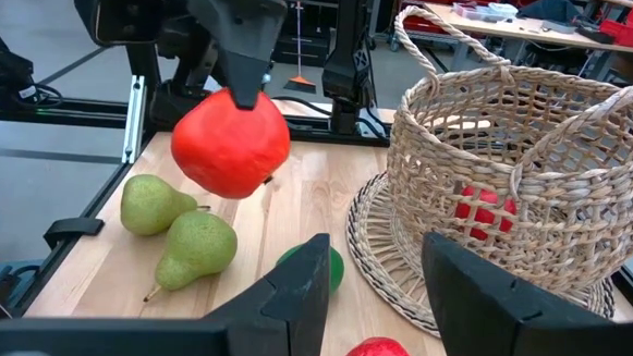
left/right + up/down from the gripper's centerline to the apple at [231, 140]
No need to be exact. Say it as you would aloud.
Left three inches / up zero inches.

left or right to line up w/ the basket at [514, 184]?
Right.

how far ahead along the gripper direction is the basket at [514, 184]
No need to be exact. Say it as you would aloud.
Eight inches.

